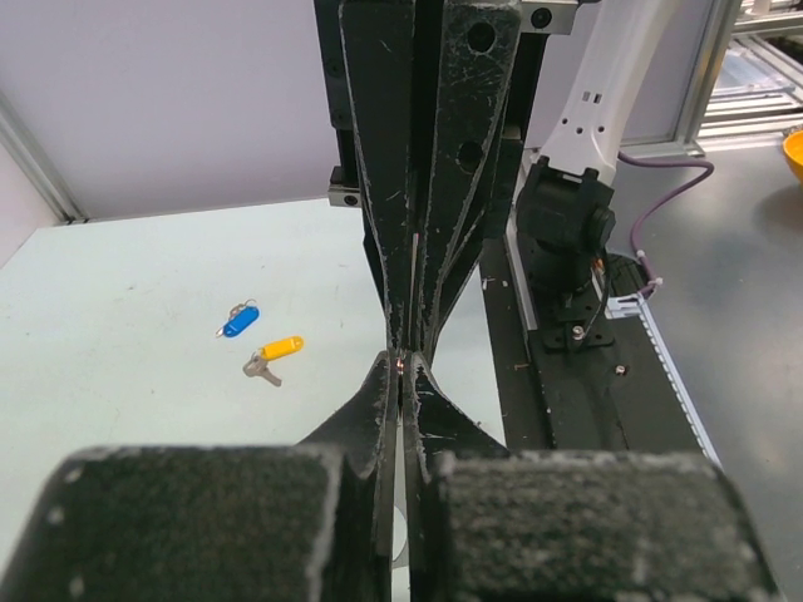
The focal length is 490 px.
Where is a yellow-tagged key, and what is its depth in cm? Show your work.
Pixel: (289, 345)
Endpoints: (260, 355), (303, 340)
Apparent size = sqrt((303 - 260)^2 + (355 - 340)^2) = 46 px
Actual size ≈ 4.9 cm
Depth = focal length * actual size / apparent size = 490 * 4.9 / 46 = 52.2 cm
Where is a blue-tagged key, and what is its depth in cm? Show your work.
Pixel: (244, 314)
Endpoints: (217, 336), (255, 305)
Apparent size = sqrt((255 - 217)^2 + (336 - 305)^2) = 49 px
Actual size ≈ 5.7 cm
Depth = focal length * actual size / apparent size = 490 * 5.7 / 49 = 57.0 cm
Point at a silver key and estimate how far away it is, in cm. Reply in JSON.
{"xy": [255, 366], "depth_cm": 53.4}
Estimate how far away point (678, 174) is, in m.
0.689
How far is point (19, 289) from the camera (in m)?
0.689
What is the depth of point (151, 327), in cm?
59.9
